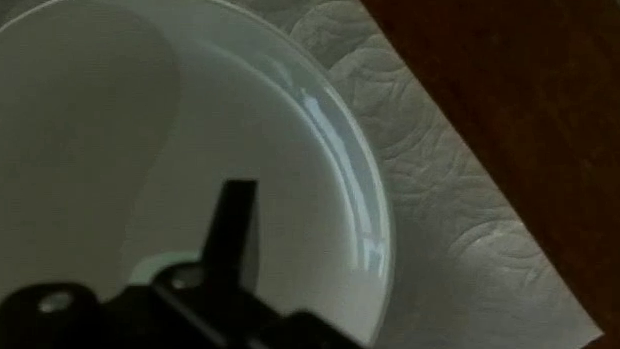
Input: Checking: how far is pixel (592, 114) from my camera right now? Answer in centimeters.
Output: 31.9
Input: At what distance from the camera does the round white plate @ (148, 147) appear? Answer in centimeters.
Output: 33.9
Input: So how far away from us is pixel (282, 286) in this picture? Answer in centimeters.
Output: 34.5
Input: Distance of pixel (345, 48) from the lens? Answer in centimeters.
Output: 32.4
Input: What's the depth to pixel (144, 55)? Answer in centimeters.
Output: 32.1
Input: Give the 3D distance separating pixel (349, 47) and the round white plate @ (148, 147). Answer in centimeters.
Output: 10.3
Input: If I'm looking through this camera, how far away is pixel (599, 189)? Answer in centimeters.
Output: 32.6
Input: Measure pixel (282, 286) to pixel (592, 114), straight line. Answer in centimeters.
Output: 15.9
